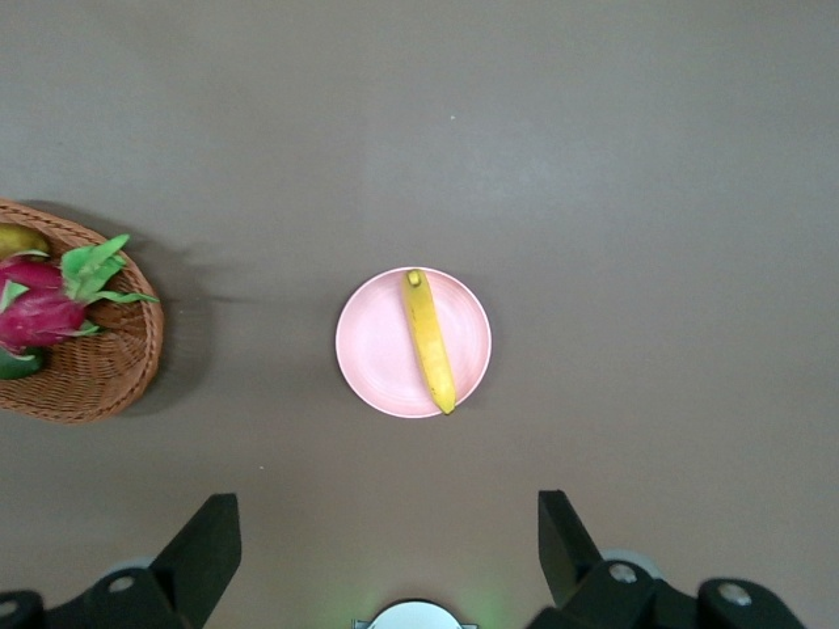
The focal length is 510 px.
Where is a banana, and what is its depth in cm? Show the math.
Location: (417, 298)
Opposite edges: (410, 271), (447, 413)
Size in the image = sqrt((447 - 410)^2 + (413 - 271)^2) = 147 px
Physical size ≈ 18.7 cm
Depth = focal length * physical size / size in the image = 510 * 18.7 / 147 = 64.9 cm
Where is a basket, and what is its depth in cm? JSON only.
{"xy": [92, 376], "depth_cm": 64.6}
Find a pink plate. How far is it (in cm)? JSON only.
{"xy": [374, 346], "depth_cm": 66.2}
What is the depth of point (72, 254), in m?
0.504
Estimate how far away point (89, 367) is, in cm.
64.7
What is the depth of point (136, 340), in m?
0.633
